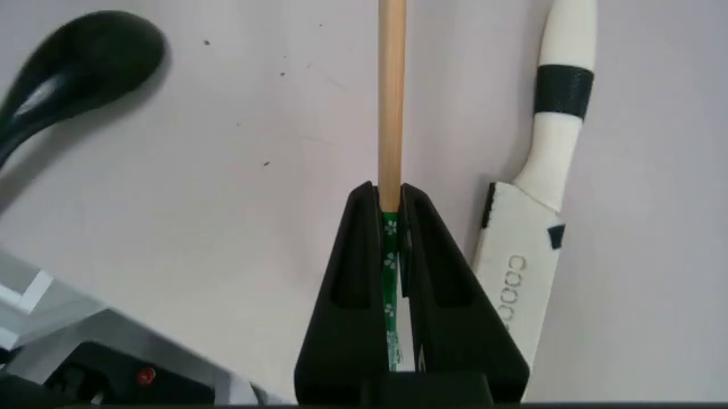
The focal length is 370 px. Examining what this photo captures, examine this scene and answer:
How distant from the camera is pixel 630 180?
18.8 centimetres

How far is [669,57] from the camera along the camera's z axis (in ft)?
0.619

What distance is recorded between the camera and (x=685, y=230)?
0.192m

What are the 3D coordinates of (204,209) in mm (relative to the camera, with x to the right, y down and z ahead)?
(-69, 1, 165)

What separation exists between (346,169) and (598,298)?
0.476 ft

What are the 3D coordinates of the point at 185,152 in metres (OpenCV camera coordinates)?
(-0.076, -0.024, 0.163)

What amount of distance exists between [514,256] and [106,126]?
0.631 feet

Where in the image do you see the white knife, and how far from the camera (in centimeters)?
[523, 261], 17.2 centimeters

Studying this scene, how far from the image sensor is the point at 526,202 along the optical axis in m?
0.171

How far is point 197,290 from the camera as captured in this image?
166mm

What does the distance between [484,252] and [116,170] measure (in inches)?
6.70

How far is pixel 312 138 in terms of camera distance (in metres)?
0.169

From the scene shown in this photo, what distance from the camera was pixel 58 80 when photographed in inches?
5.83

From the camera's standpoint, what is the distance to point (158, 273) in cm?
16.4

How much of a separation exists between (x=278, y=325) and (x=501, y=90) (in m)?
0.155
